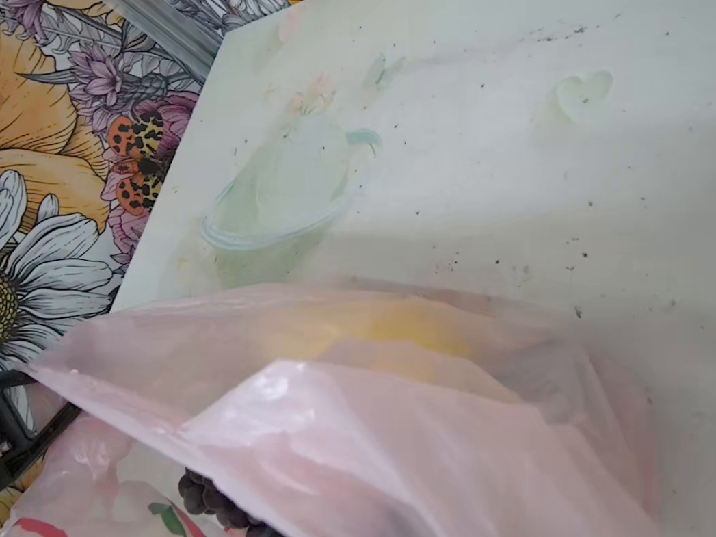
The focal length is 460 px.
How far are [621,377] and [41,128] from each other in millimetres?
738

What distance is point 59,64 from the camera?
0.653m

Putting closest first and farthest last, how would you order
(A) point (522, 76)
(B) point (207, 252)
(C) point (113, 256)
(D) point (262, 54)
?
(A) point (522, 76)
(B) point (207, 252)
(D) point (262, 54)
(C) point (113, 256)

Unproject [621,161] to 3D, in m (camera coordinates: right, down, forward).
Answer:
(0.148, -0.056, 0.250)

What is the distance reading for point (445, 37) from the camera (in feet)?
1.260

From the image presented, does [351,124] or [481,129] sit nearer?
[481,129]

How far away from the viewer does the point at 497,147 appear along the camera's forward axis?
0.311 meters

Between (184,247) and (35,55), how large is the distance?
1.076 feet

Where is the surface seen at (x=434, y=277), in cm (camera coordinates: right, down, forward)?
(5.3, 0.6, 31.0)

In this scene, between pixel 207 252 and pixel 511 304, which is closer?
pixel 511 304

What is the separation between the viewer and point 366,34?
46.4cm

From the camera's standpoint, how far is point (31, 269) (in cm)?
65.5

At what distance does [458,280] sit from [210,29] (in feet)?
2.085

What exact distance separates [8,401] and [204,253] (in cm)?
26.3

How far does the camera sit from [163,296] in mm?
571

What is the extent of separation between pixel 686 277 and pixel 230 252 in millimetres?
410

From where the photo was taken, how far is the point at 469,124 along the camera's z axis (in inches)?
13.19

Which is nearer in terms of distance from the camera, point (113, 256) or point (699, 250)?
point (699, 250)

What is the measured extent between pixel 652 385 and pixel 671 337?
0.075 feet

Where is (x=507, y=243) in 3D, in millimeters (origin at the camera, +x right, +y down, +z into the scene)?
(93, -14, 281)

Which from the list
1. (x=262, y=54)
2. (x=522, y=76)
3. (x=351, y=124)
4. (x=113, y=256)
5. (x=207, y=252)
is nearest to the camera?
(x=522, y=76)

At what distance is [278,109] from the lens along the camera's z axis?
0.534 meters

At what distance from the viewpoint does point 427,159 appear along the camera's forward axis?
35.1 centimetres
